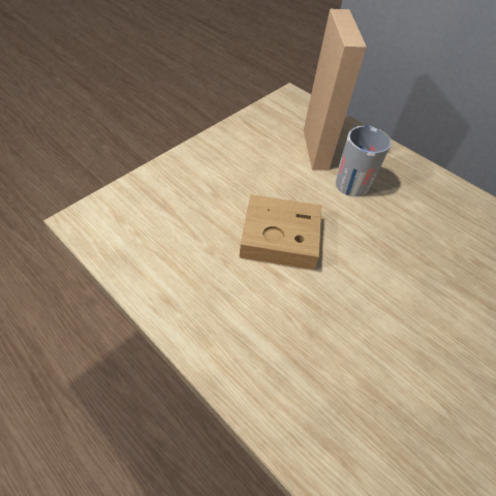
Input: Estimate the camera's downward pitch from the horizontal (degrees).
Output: 52
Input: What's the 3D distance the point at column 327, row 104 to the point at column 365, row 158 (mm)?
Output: 106
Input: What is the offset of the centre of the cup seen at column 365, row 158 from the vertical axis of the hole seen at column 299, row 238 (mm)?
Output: 192
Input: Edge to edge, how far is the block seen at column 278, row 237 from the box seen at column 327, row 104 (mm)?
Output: 117
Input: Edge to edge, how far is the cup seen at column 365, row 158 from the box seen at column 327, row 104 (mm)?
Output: 18
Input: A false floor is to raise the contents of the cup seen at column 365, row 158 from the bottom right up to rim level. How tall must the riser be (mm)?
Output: 94
